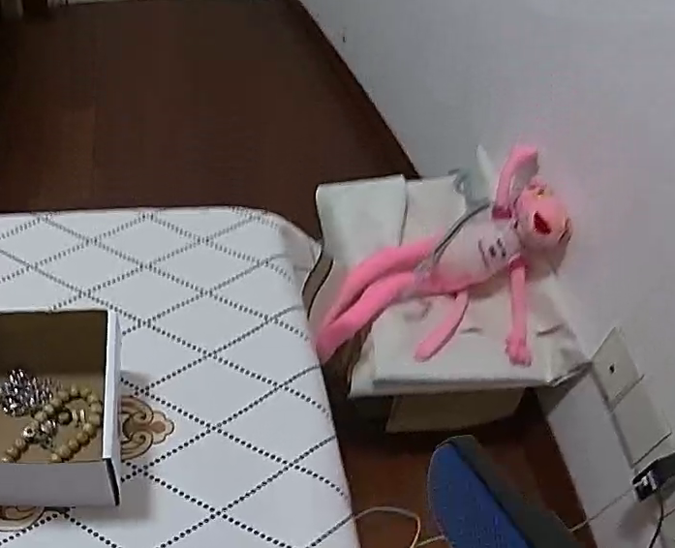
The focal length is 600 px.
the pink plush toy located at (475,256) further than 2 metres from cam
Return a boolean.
false
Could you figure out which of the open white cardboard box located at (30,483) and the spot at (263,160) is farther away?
spot at (263,160)
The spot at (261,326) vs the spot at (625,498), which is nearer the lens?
spot at (261,326)
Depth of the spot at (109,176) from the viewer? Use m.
1.271
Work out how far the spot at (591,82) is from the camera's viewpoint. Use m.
0.751
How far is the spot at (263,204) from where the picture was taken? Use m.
1.299
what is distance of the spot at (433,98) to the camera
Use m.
1.208
